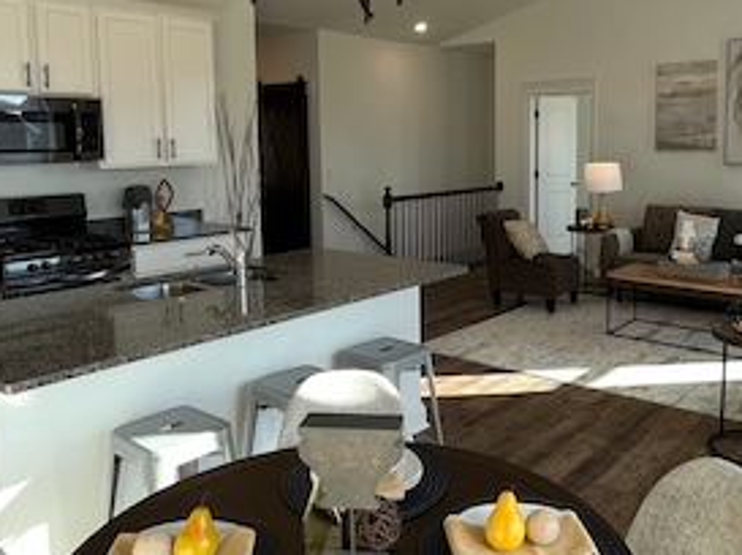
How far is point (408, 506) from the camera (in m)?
1.657
